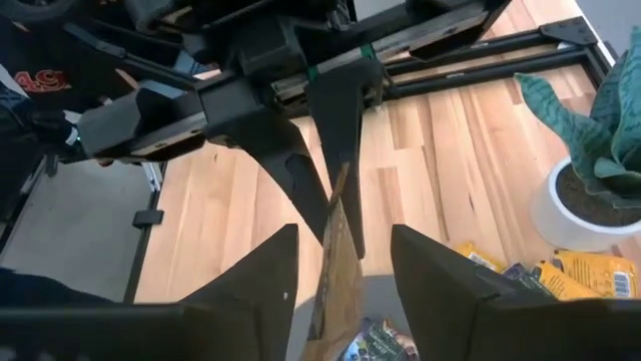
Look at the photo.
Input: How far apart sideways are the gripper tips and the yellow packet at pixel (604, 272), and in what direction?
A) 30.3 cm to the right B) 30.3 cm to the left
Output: A
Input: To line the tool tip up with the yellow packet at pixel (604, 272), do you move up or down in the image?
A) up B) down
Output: B
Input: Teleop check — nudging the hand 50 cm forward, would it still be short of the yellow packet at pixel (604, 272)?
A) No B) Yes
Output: A
